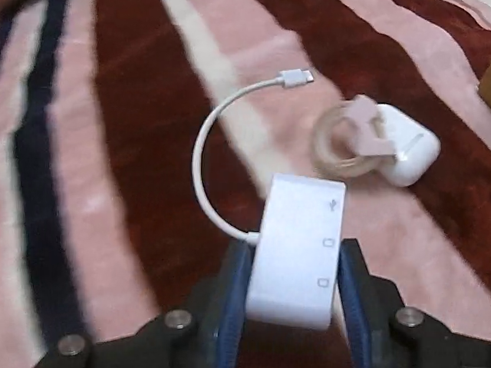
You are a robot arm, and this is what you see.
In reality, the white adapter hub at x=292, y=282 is 2.7 centimeters wide.
